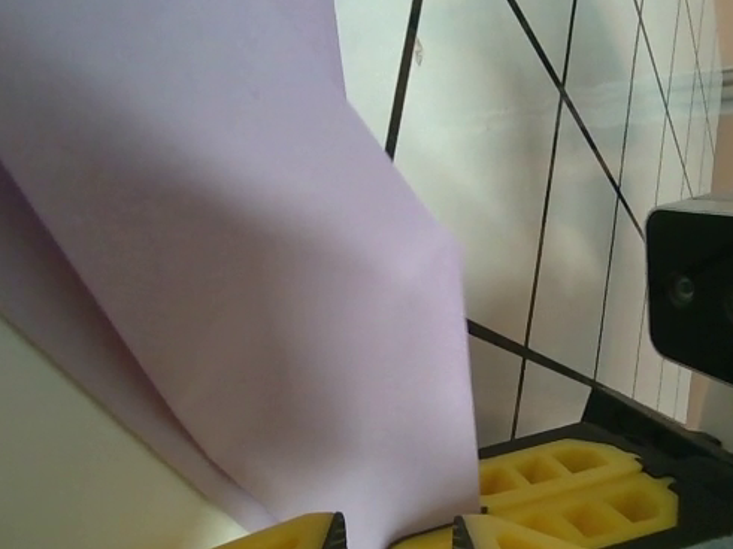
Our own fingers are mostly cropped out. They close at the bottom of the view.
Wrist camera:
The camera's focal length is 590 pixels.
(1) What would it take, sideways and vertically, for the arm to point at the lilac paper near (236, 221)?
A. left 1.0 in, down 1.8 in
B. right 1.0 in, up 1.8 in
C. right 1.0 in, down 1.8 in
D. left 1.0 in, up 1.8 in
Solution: D
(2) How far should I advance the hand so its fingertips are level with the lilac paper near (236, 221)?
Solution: 0.7 in
